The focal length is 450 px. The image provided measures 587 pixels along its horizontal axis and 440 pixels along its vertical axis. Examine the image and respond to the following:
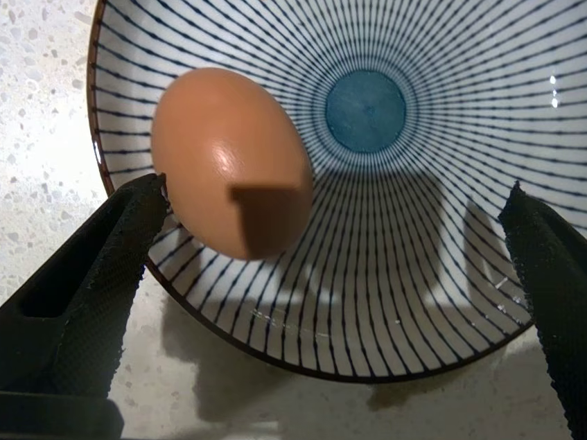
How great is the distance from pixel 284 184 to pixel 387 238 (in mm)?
61

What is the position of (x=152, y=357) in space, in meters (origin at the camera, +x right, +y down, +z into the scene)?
(-0.053, 0.051, 0.165)

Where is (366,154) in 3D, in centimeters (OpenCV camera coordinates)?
(2.7, -2.4, 16.3)

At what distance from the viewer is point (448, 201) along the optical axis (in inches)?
6.55

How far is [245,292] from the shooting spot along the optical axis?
153 mm

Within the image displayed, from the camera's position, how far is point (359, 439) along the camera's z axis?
0.179m

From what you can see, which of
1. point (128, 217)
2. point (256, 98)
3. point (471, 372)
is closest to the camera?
point (128, 217)

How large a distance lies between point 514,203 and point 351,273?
0.210 ft

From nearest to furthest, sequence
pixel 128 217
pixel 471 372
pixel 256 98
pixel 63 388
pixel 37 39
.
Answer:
pixel 63 388
pixel 128 217
pixel 256 98
pixel 37 39
pixel 471 372

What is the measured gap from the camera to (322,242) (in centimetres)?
16.1

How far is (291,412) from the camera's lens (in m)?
0.174

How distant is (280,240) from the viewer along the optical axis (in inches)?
4.98

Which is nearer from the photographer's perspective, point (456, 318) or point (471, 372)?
point (456, 318)

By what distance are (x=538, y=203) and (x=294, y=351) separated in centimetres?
8.7

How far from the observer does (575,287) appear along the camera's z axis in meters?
0.088

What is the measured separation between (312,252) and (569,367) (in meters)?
0.088

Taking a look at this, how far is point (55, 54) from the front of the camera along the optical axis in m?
0.152

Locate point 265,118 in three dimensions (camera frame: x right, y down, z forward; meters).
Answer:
(-0.008, -0.028, 0.121)

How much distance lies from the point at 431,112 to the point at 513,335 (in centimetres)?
8.2

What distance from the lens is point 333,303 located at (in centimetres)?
16.0

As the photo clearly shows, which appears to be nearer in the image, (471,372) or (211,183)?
(211,183)

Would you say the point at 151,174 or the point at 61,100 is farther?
the point at 61,100

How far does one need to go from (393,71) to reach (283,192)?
73 mm
